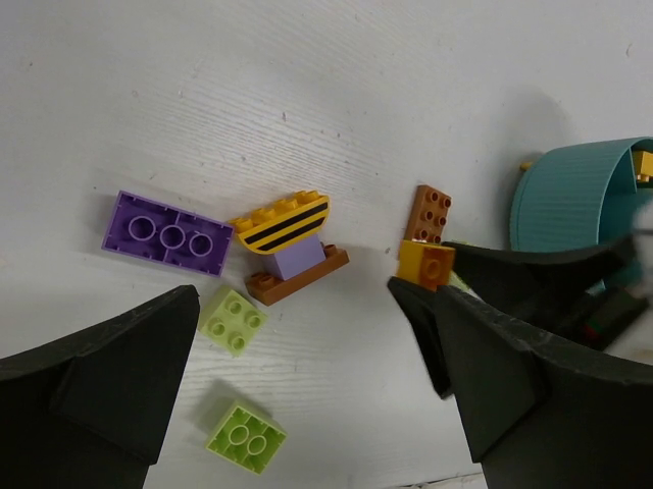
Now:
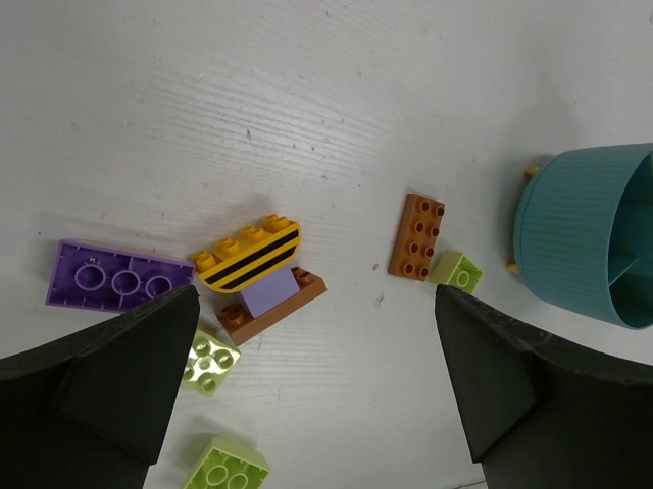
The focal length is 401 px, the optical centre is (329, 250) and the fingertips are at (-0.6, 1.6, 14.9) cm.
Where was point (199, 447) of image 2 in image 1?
[221, 410]
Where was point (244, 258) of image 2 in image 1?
[278, 223]
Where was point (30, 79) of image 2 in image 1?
[100, 48]
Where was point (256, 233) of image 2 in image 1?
[289, 202]
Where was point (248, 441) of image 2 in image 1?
[265, 410]
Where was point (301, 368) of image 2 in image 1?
[318, 340]
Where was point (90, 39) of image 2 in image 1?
[156, 18]
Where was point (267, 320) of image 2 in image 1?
[296, 283]
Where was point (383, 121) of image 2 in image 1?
[399, 118]
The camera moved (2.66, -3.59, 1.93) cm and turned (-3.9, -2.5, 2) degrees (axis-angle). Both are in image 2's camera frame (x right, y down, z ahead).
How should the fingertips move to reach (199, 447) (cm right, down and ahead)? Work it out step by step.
Match in image 1: (221, 410)
Lens distortion: small
Corrected for the turn = (221, 410) rotated by (3.9, 2.5, -2) degrees = (247, 381)
Parallax in y = 381 − 447 = -66 px
Pixels from centre = 381 − 250 = 131 px
Depth = (focal length × move down − pixels from centre × move ahead) ÷ parallax = (401 × (-3.59) − 131 × 1.93) ÷ (-66) = (-1439.59 − 252.83) ÷ (-66) = -1692.42 ÷ (-66) = 25.6 cm
Right of the camera ≈ -8.4 cm
Down from the camera ≈ 12.8 cm
From the fingertips = (right, down, depth) − fingertips = (-8.4, 12.8, 25.6) − (-0.6, 1.6, 14.9) = (-7.8, 11.2, 10.7) cm
Between the fingers? no
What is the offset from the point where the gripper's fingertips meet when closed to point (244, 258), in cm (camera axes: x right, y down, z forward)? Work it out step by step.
Match in image 1: (278, 223)
Lens distortion: small
Corrected for the turn = (278, 223) rotated by (3.9, 2.5, -2) degrees = (294, 197)
Parallax in y = 197 − 258 = -61 px
Pixels from centre = 197 − 250 = -53 px
Depth = (focal length × move down − pixels from centre × move ahead) ÷ parallax = (401 × (-3.59) − (-53) × 1.93) ÷ (-61) = (-1439.59 − (-102.29)) ÷ (-61) = -1337.3 ÷ (-61) = 21.9 cm
Right of the camera = (x − centre x) × depth ÷ focal length = (244 − 329) × 21.9 ÷ 401 = -4.6 cm
Down from the camera = (y − centre y) × depth ÷ focal length = (258 − 250) × 21.9 ÷ 401 = 0.4 cm
From the fingertips = (right, down, depth) − fingertips = (-4.6, 0.4, 21.9) − (-0.6, 1.6, 14.9) = (-4.0, -1.2, 7.0) cm
Between the fingers? no
